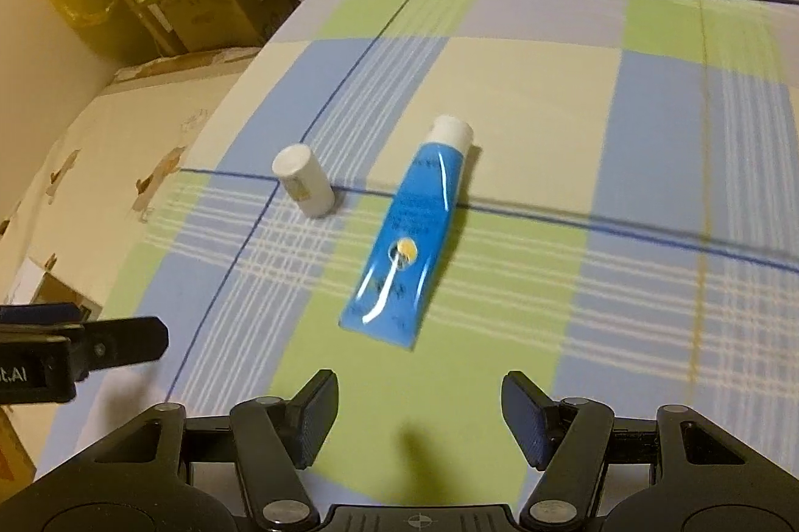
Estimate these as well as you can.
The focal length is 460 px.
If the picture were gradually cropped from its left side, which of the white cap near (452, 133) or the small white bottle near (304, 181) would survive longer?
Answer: the white cap
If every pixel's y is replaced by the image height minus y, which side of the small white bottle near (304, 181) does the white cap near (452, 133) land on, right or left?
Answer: right
